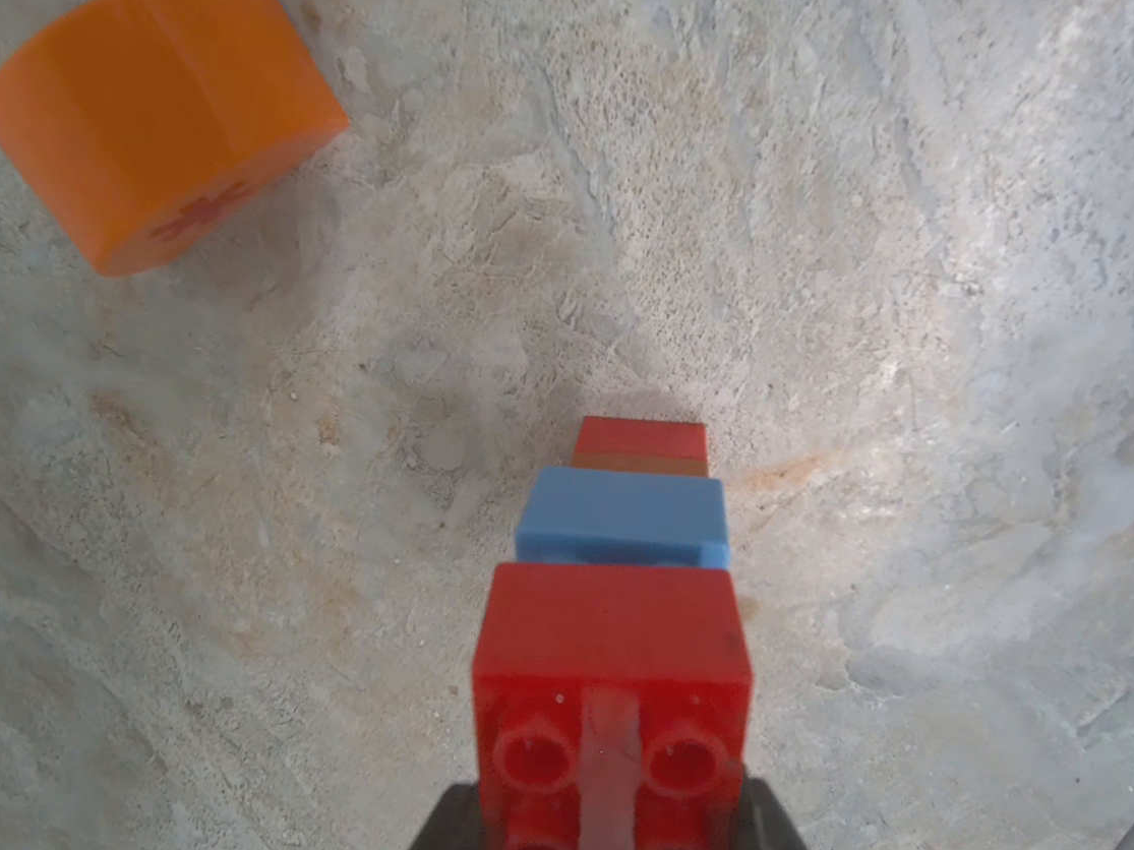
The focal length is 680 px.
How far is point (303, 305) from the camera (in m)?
0.166
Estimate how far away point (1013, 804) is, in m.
0.210
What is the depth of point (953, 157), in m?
0.141
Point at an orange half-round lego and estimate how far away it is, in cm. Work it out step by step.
Pixel: (162, 101)
Edge pixels: (38, 196), (284, 11)
Apparent span = √((284 − 38)² + (196 − 11)²) = 308 px
Real span ≈ 5.6 cm
Depth = focal length × real span / apparent span = 680 × 5.6 / 308 = 12.4 cm
